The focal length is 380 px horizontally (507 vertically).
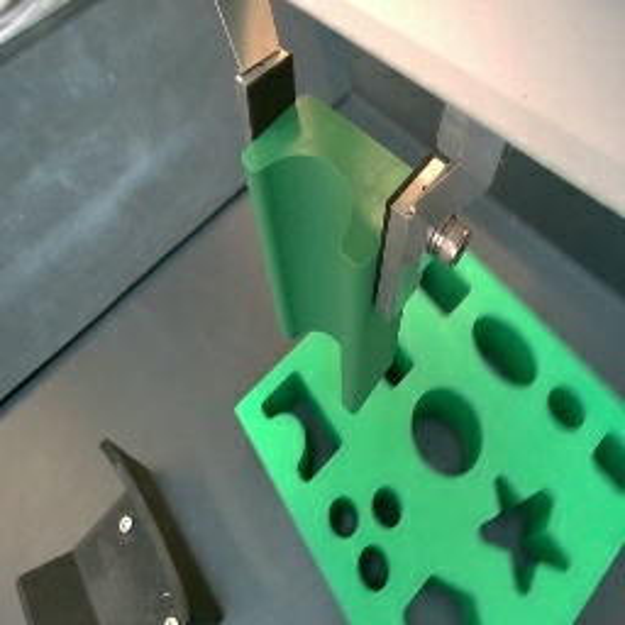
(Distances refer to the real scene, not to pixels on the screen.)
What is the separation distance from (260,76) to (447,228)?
76mm

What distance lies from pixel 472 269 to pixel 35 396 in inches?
17.17

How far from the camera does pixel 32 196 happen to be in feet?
1.266

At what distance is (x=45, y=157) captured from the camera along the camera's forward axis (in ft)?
1.273

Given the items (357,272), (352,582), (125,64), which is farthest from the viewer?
(125,64)

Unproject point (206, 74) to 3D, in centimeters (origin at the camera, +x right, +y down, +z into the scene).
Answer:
(-11.7, -21.1, 44.7)

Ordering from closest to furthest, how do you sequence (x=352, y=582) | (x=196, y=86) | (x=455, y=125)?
(x=455, y=125)
(x=352, y=582)
(x=196, y=86)

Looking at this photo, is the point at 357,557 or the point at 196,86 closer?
the point at 357,557

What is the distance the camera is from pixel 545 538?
0.840ft

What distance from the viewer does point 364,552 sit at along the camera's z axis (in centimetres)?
27.1

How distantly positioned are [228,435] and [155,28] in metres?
0.346

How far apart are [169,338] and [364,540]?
24.9 centimetres

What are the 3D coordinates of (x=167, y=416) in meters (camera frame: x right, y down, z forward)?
(-0.132, 0.075, 0.363)

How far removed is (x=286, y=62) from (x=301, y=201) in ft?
0.125

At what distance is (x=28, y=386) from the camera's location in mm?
391

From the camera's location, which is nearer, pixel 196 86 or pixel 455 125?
pixel 455 125

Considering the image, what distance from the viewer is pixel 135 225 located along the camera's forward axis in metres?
0.424

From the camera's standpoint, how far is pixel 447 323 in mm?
317

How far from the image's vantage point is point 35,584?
0.944ft

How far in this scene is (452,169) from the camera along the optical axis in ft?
0.316

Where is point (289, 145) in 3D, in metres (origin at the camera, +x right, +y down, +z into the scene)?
(-0.006, -0.046, 0.141)

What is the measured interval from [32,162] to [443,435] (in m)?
0.445

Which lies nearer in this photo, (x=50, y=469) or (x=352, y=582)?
(x=352, y=582)
